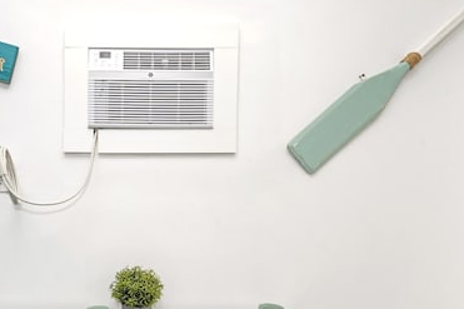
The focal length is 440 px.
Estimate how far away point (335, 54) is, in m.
1.507
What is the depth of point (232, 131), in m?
1.491
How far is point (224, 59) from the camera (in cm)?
148.0
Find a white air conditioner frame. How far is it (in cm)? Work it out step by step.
Location: (151, 40)
Endpoints: (64, 85), (237, 88)
Apparent span = sqrt((237 - 64)**2 + (88 - 85)**2) = 173 px
Real span ~ 58.1 cm
Distance from the camera = focal length * real span / apparent span = 440 * 58.1 / 173 = 147.8 cm
